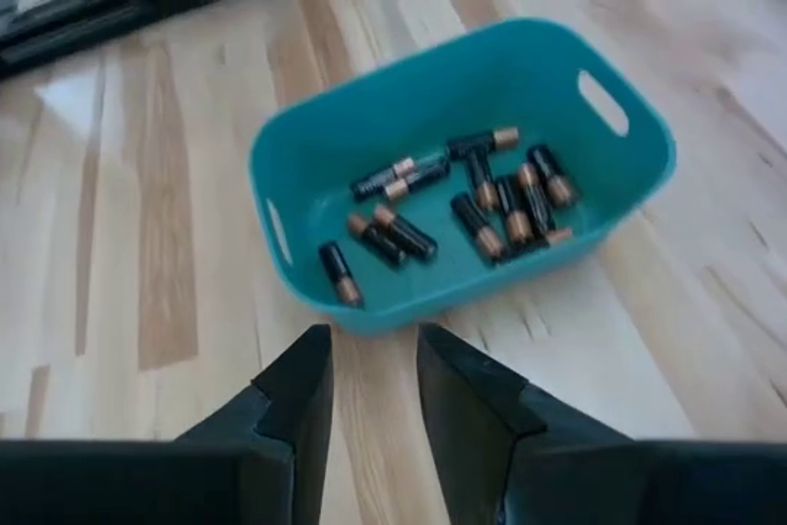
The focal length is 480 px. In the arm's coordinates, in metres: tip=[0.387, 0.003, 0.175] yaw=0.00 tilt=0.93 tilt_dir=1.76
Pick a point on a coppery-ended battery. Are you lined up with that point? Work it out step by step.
Coppery-ended battery: pixel (328, 253)
Spot straight below the gripper: (430, 470)
Offset right in the picture ≈ -0.052 m
Offset up in the picture ≈ 0.134 m
Picture right, in the arm's axes = (cos(yaw), sin(yaw)) = (cos(0.00), sin(0.00)) = (1.000, 0.000)
Picture up, in the arm's axes = (-sin(yaw), cos(yaw)) = (0.000, 1.000)
Move = offset right * picture right + offset up * picture up = -0.052 * (1.000, 0.000) + 0.134 * (0.000, 1.000) = (-0.052, 0.134) m
Target = tip + move = (0.387, 0.003) + (-0.052, 0.134) = (0.335, 0.137) m
Distance to move = sqrt((-0.052)^2 + 0.134^2) = 0.144 m
Lined up (within 0.02 m)? 0.144 >= 0.02, so no
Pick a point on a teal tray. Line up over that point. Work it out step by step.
Teal tray: pixel (493, 80)
Spot straight below the gripper: (430, 470)
Offset right in the picture ≈ 0.069 m
Offset up in the picture ≈ 0.229 m
Picture right, in the arm's axes = (cos(yaw), sin(yaw)) = (cos(0.00), sin(0.00)) = (1.000, 0.000)
Picture up, in the arm's axes = (-sin(yaw), cos(yaw)) = (0.000, 1.000)
Move = offset right * picture right + offset up * picture up = 0.069 * (1.000, 0.000) + 0.229 * (0.000, 1.000) = (0.069, 0.229) m
Target = tip + move = (0.387, 0.003) + (0.069, 0.229) = (0.456, 0.232) m
Distance to move = sqrt(0.069^2 + 0.229^2) = 0.239 m
Lined up already (within 0.02 m)? 0.239 >= 0.02, so no
